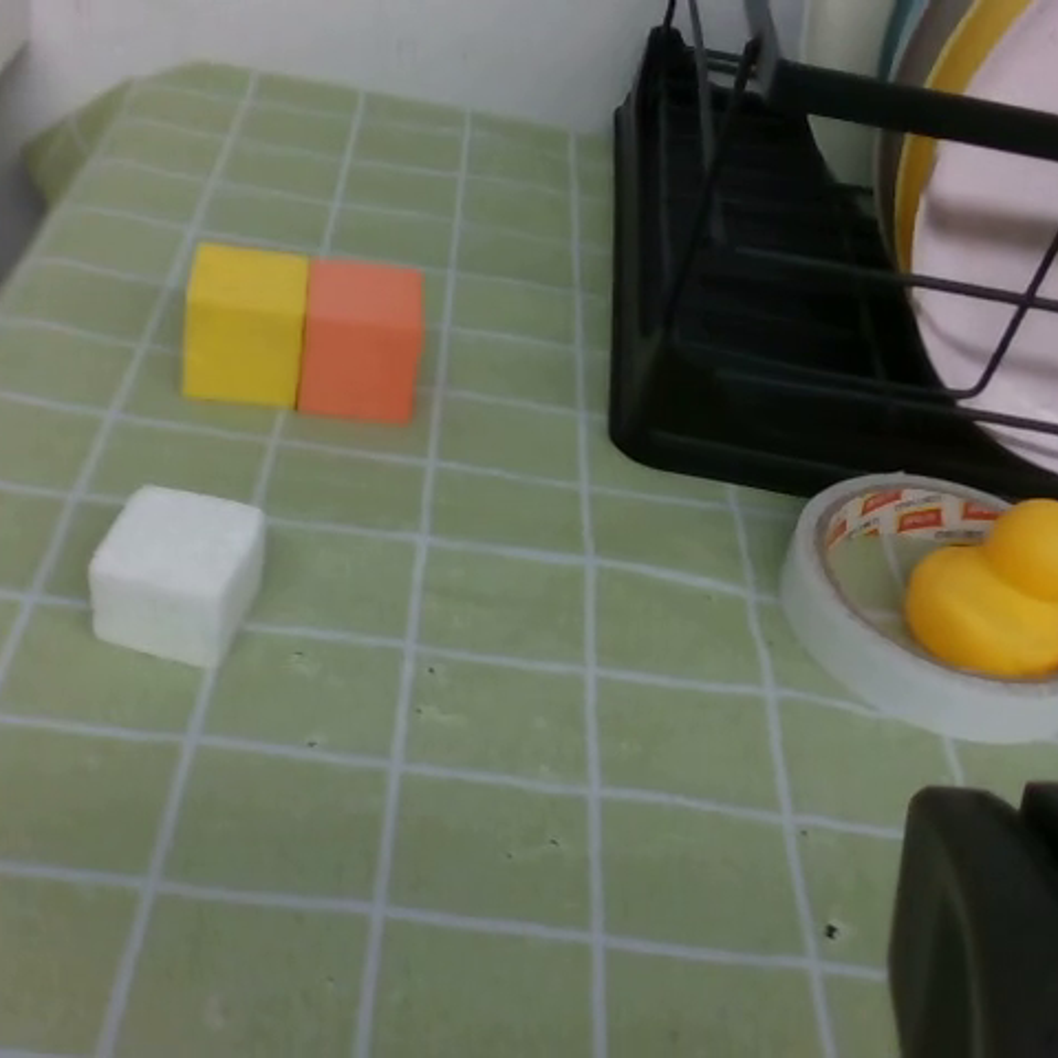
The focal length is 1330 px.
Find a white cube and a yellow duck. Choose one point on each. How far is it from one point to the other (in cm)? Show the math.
White cube: at (181, 571), depth ≈ 29.4 cm
Yellow duck: at (999, 587), depth ≈ 33.8 cm
Offset in the image plane ≈ 19.7 cm
Depth offset = 33.8 − 29.4 = 4.4 cm
Straight-line distance = √(offset in the image plane² + depth offset²) = √(19.7² + 4.4²) = 20.2 cm
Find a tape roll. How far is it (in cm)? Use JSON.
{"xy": [849, 646], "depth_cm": 33.0}
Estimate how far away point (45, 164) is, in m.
0.581
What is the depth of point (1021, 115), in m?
0.323
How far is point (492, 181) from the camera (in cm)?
53.6
